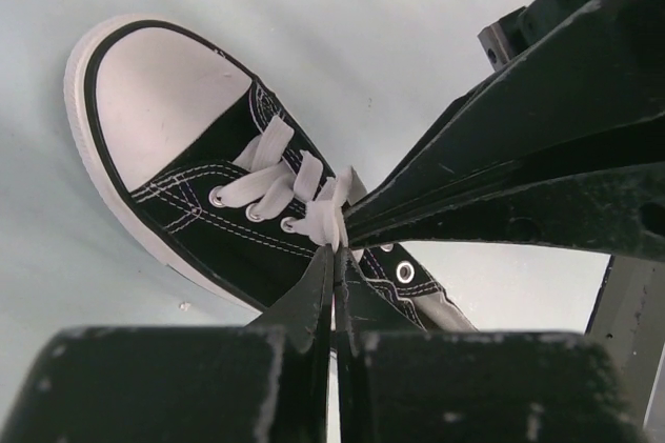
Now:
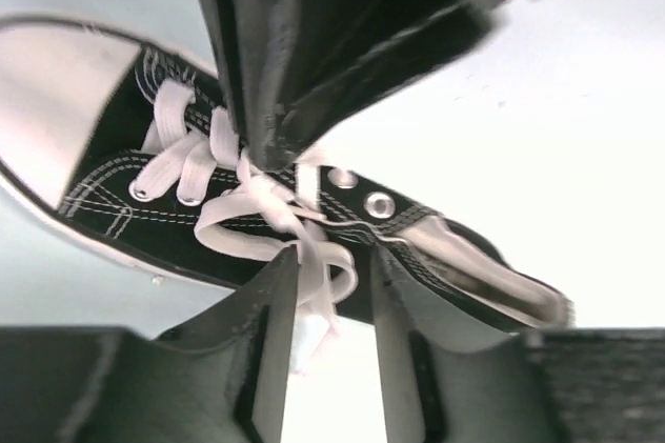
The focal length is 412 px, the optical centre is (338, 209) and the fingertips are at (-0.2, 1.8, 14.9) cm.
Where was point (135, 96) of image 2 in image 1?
[244, 118]
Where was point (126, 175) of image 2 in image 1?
[214, 180]
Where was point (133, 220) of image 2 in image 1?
[197, 220]
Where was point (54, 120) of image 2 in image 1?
[172, 116]
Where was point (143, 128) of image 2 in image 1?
[240, 147]
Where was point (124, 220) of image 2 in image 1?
[190, 218]
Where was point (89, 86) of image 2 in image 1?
[212, 98]
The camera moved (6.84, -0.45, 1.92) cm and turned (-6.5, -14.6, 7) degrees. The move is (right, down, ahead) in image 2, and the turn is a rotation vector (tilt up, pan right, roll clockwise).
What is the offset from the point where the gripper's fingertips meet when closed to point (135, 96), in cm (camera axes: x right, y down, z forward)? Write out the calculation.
In image 1: (244, 118)
Lens distortion: small
Without the rotation = (244, 118) rotated by (6.5, 14.6, -7) degrees = (336, 77)
Parallax in x = 336 - 135 = 201 px
Pixels from centre = 336 - 338 = -2 px
Depth = (focal length · move right - pixels from centre · move ahead) / parallax = (412 · 6.84 - (-2) · 1.92) / 201 = (2818.08 - (-3.84)) / 201 = 2821.92 / 201 = 14.0 cm
Right of the camera = (x - centre x) · depth / focal length = (135 - 338) · 14.0 / 412 = -6.9 cm
Down from the camera = (y - centre y) · depth / focal length = (96 - 209) · 14.0 / 412 = -3.8 cm
From the fingertips = (right, down, depth) - fingertips = (-6.9, -3.8, 14.0) - (-0.2, 1.8, 14.9) = (-6.7, -5.6, -0.9) cm
If I closed now, would that point be between the fingertips? no
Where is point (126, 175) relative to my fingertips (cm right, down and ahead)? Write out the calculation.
In image 1: (214, 180)
Lens distortion: small
Without the rotation = (214, 180) rotated by (6.5, 14.6, -7) degrees = (316, 143)
Parallax in x = 316 - 126 = 190 px
Pixels from centre = 316 - 338 = -22 px
Depth = (focal length · move right - pixels from centre · move ahead) / parallax = (412 · 6.84 - (-22) · 1.92) / 190 = (2818.08 - (-42.24)) / 190 = 2860.32 / 190 = 15.1 cm
Right of the camera = (x - centre x) · depth / focal length = (126 - 338) · 15.1 / 412 = -7.8 cm
Down from the camera = (y - centre y) · depth / focal length = (175 - 209) · 15.1 / 412 = -1.2 cm
From the fingertips = (right, down, depth) - fingertips = (-7.8, -1.2, 15.1) - (-0.2, 1.8, 14.9) = (-7.6, -3.0, 0.2) cm
If I closed now, would that point be between the fingertips? no
